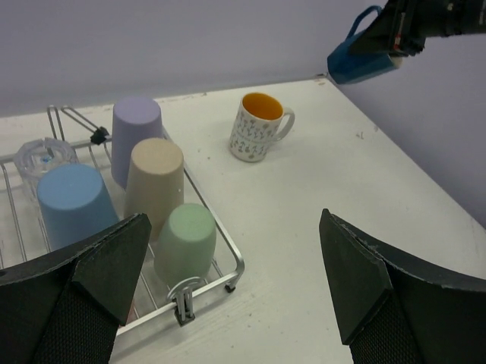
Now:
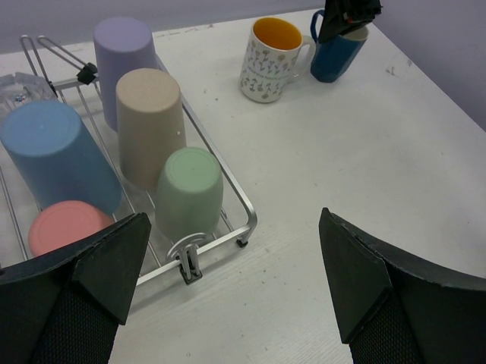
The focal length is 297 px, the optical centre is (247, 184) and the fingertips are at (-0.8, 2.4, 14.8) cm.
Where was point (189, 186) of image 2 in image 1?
[188, 237]
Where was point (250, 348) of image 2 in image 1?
out of view
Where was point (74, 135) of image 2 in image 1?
[96, 193]
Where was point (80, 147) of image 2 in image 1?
[100, 203]
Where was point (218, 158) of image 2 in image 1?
[210, 211]
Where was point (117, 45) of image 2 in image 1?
[132, 118]
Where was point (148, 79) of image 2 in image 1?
[157, 147]
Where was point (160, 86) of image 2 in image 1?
[167, 153]
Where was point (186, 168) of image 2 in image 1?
[186, 221]
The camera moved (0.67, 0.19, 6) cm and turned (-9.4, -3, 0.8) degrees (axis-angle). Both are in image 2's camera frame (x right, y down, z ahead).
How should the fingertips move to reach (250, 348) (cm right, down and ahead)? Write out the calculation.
In image 1: out of view, so can't triangulate
Estimated depth ≈ 34.9 cm
Right of the camera ≈ 0.4 cm
Down from the camera ≈ 19.5 cm
From the fingertips = (right, down, depth) − fingertips = (0.4, 19.5, 34.9) − (-0.8, 2.4, 14.8) = (1.2, 17.1, 20.1) cm
Would the fingertips close on that exact spot? no
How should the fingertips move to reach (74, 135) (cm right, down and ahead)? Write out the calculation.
In image 1: (96, 193)
Lens distortion: small
With the camera's turn undone = (96, 193) rotated by (9.4, 3, -0.8) degrees = (114, 146)
Disparity in x = 114 − 74 = 40 px
Pixels from centre = 114 − 247 = -133 px
Depth = (focal length × move right − pixels from centre × move ahead) ÷ disparity = (297 × 0.67 − (-133) × 6) ÷ 40 = (198.99 − (-798)) ÷ 40 = 996.99 ÷ 40 = 24.9 cm
Right of the camera ≈ -14.7 cm
Down from the camera ≈ -4.2 cm
From the fingertips = (right, down, depth) − fingertips = (-14.7, -4.2, 24.9) − (-0.8, 2.4, 14.8) = (-13.9, -6.6, 10.1) cm
Would the fingertips close on that exact spot? no
